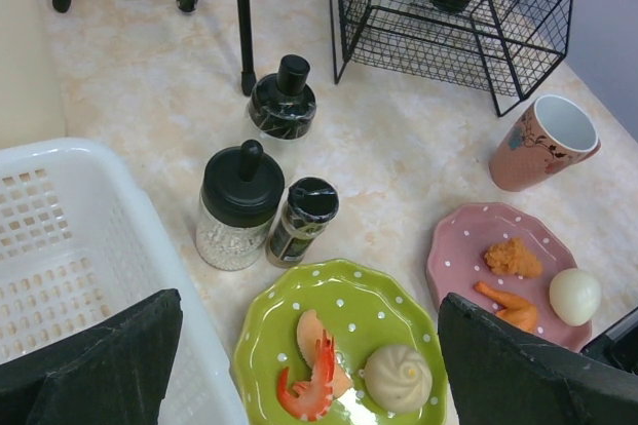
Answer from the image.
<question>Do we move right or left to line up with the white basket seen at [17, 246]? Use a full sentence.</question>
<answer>From the hand's current position, the white basket seen at [17, 246] is to the left.</answer>
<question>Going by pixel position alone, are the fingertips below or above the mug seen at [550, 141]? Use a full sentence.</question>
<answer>The fingertips appear below the mug seen at [550, 141] in the photo.</answer>
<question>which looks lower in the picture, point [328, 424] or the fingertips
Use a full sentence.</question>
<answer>Point [328, 424] is lower in the picture.</answer>
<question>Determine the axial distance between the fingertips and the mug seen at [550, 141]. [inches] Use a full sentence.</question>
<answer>The along-axis distance from the fingertips to the mug seen at [550, 141] works out to 12.1in.</answer>
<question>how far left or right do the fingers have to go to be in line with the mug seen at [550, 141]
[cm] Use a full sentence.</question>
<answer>The sideways correction needed to align the end effector with the mug seen at [550, 141] is 26.0cm to the right.</answer>
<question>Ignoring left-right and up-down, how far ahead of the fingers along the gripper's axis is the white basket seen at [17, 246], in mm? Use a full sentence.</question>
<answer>The fingertips would come level with the white basket seen at [17, 246] after a forward move of 144mm.</answer>
